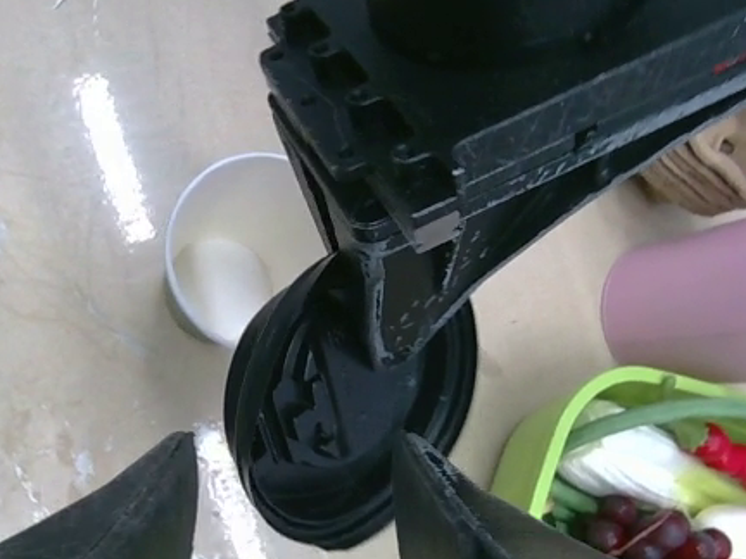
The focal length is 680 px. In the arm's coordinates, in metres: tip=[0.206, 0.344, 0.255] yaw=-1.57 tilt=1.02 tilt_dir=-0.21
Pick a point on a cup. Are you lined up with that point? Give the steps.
Cup: pixel (729, 302)
Spot straight below the gripper: (242, 444)
Offset right in the image: about 0.309 m
Offset up in the image: about 0.081 m
Image right, in the arm's axes = (cos(yaw), sin(yaw)) = (cos(-1.57), sin(-1.57)) = (0.001, -1.000)
Image up, in the arm's axes = (-sin(yaw), cos(yaw)) = (1.000, 0.001)
Move = offset right * image right + offset up * image up = 0.309 * (0.001, -1.000) + 0.081 * (1.000, 0.001) = (0.081, -0.309) m
New position = tip + move = (0.206, 0.344) + (0.081, -0.309) = (0.287, 0.035) m
Length of the move = sqrt(0.081^2 + (-0.309)^2) = 0.319 m
Lined up (within 0.02 m)? 0.319 >= 0.02, so no
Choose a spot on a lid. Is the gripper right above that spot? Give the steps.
Lid: pixel (315, 421)
Spot straight below the gripper: (242, 444)
Offset right in the image: about 0.025 m
Offset up in the image: about 0.007 m
Image right, in the arm's axes = (cos(yaw), sin(yaw)) = (cos(-1.57), sin(-1.57)) = (0.001, -1.000)
Image up, in the arm's axes = (-sin(yaw), cos(yaw)) = (1.000, 0.001)
Move = offset right * image right + offset up * image up = 0.025 * (0.001, -1.000) + 0.007 * (1.000, 0.001) = (0.007, -0.025) m
New position = tip + move = (0.206, 0.344) + (0.007, -0.025) = (0.213, 0.319) m
Length of the move = sqrt(0.007^2 + (-0.025)^2) = 0.026 m
Lined up (within 0.02 m)? 0.026 >= 0.02, so no
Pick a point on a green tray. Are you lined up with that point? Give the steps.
Green tray: pixel (534, 449)
Spot straight below the gripper: (242, 444)
Offset right in the image: about 0.205 m
Offset up in the image: about -0.004 m
Image right, in the arm's axes = (cos(yaw), sin(yaw)) = (cos(-1.57), sin(-1.57)) = (0.001, -1.000)
Image up, in the arm's axes = (-sin(yaw), cos(yaw)) = (1.000, 0.001)
Move = offset right * image right + offset up * image up = 0.205 * (0.001, -1.000) + (-0.004) * (1.000, 0.001) = (-0.004, -0.205) m
New position = tip + move = (0.206, 0.344) + (-0.004, -0.205) = (0.202, 0.139) m
Length of the move = sqrt((-0.004)^2 + (-0.205)^2) = 0.205 m
Lined up (within 0.02 m)? 0.205 >= 0.02, so no
